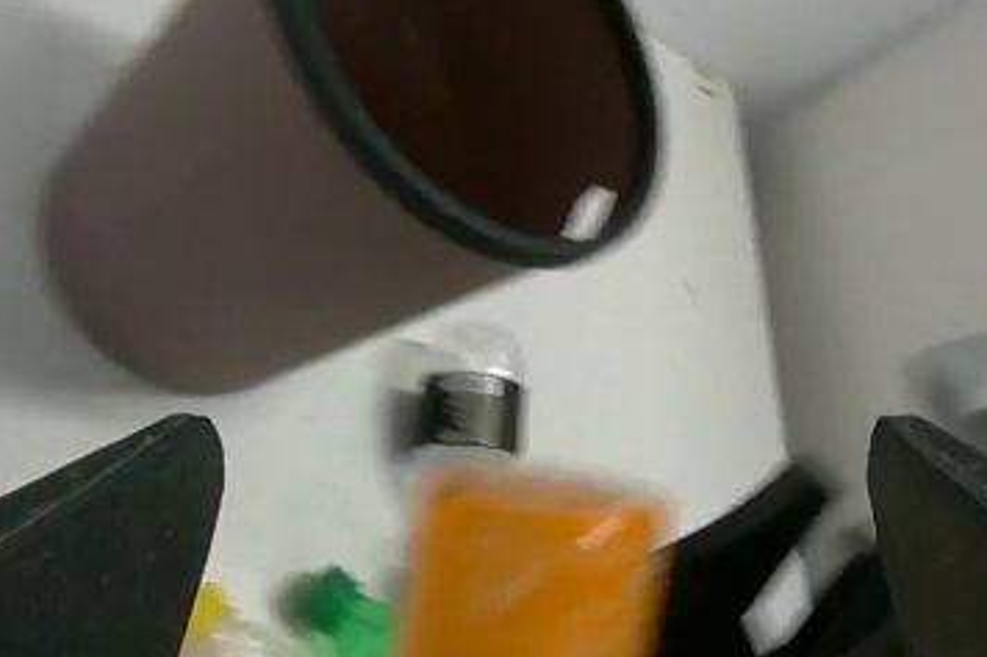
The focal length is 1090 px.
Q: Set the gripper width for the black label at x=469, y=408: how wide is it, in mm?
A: 56 millimetres.
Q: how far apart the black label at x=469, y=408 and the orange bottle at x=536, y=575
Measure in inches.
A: 14.1 inches.
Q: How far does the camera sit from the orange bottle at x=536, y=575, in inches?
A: 9.7 inches.
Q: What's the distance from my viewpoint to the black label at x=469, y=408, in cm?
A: 60.1 centimetres.
